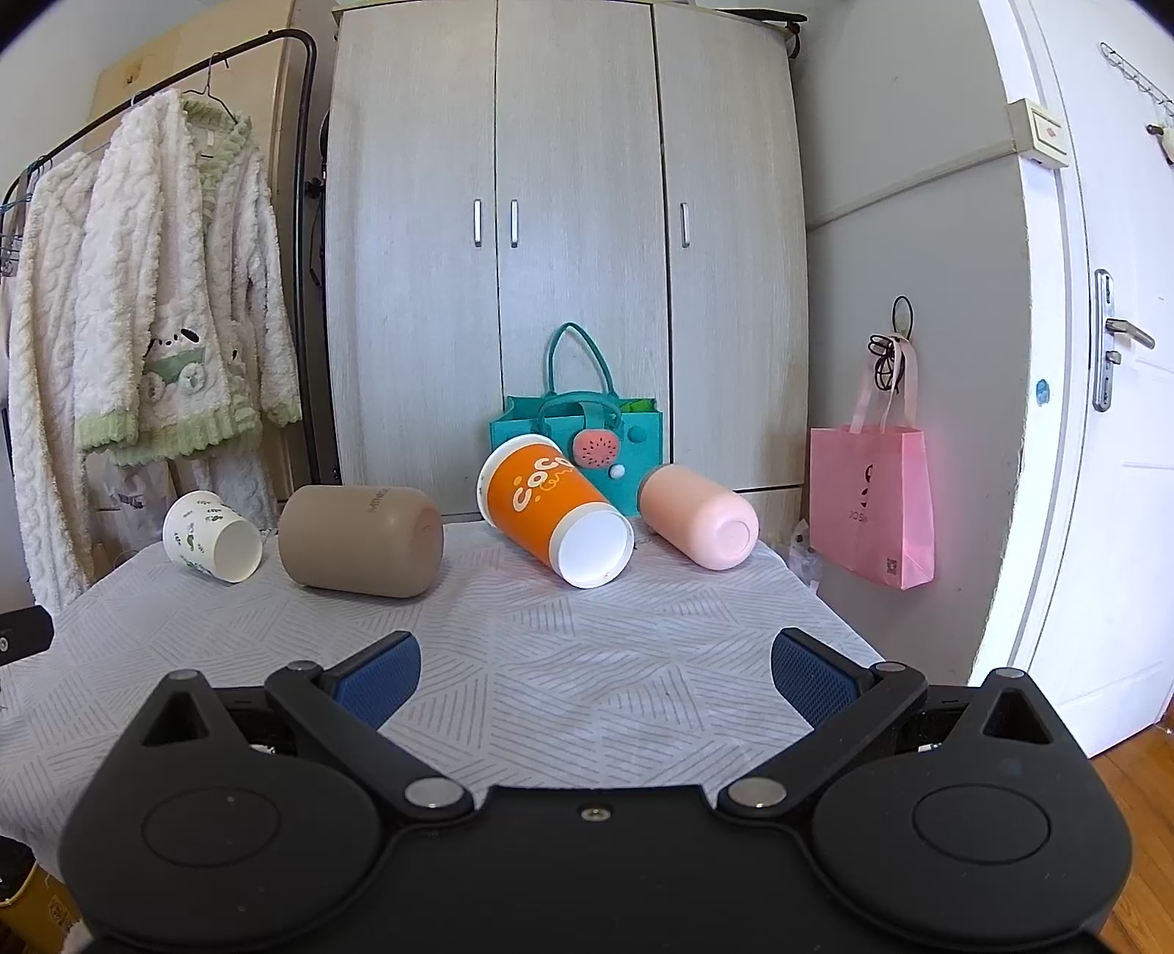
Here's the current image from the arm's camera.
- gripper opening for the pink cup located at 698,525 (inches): 2
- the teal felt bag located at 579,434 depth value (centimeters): 89
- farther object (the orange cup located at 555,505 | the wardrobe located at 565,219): wardrobe
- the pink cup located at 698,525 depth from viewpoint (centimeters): 38
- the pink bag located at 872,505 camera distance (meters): 0.87
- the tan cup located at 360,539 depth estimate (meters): 0.33
